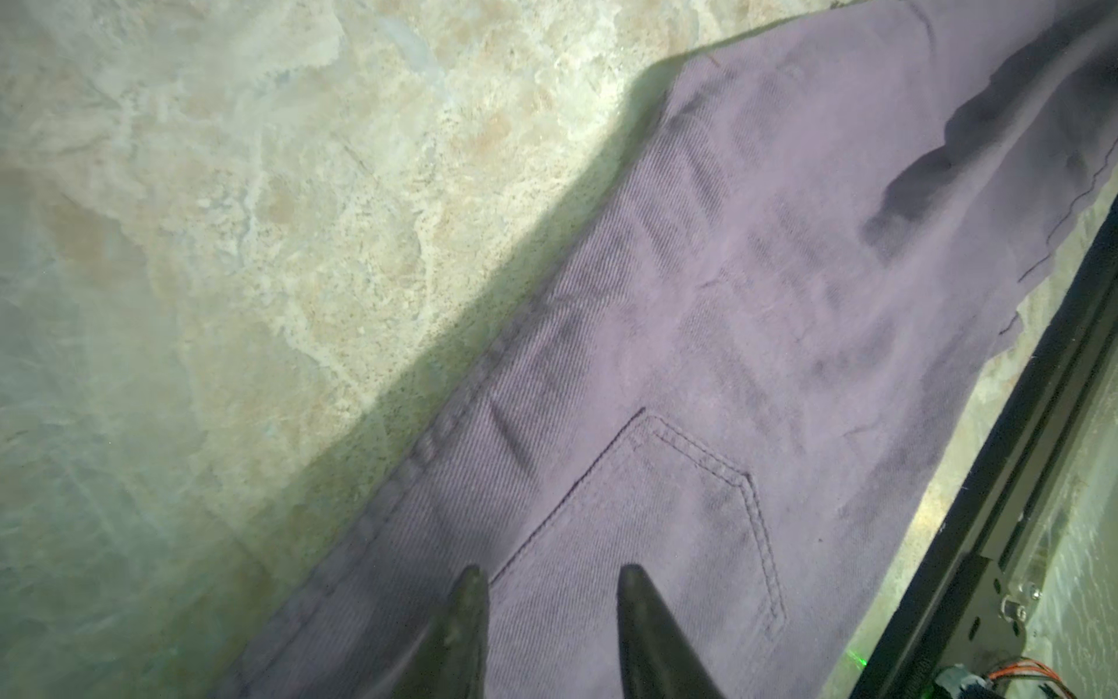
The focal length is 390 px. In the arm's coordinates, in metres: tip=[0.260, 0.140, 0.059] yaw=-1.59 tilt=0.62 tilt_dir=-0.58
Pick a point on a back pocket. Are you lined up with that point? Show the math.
Back pocket: pixel (661, 508)
Going straight down, the gripper lands at: (509, 514)
Gap right in the picture ≈ 0.068 m
Gap up in the picture ≈ -0.009 m
Picture right, in the arm's axes = (cos(yaw), sin(yaw)) = (cos(-1.59), sin(-1.59)) = (-0.019, -1.000)
Picture up, in the arm's axes = (-sin(yaw), cos(yaw)) = (1.000, -0.019)
Move = gap right * picture right + gap up * picture up = 0.068 * (-0.019, -1.000) + (-0.009) * (1.000, -0.019) = (-0.010, -0.068) m
Goal = tip + move = (0.260, 0.140) + (-0.010, -0.068) = (0.250, 0.072) m
Distance to move = sqrt((-0.010)^2 + (-0.068)^2) = 0.069 m
Lined up (within 0.02 m)? 0.069 >= 0.02, so no
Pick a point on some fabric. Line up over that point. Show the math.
Fabric: pixel (700, 418)
Going straight down, the gripper lands at: (509, 514)
Gap right in the picture ≈ 0.090 m
Gap up in the picture ≈ 0.026 m
Picture right, in the arm's axes = (cos(yaw), sin(yaw)) = (cos(-1.59), sin(-1.59)) = (-0.019, -1.000)
Picture up, in the arm's axes = (-sin(yaw), cos(yaw)) = (1.000, -0.019)
Move = gap right * picture right + gap up * picture up = 0.090 * (-0.019, -1.000) + 0.026 * (1.000, -0.019) = (0.024, -0.090) m
Goal = tip + move = (0.260, 0.140) + (0.024, -0.090) = (0.284, 0.050) m
Distance to move = sqrt(0.024^2 + (-0.090)^2) = 0.093 m
Lined up before the move (within 0.02 m)? 0.093 >= 0.02, so no
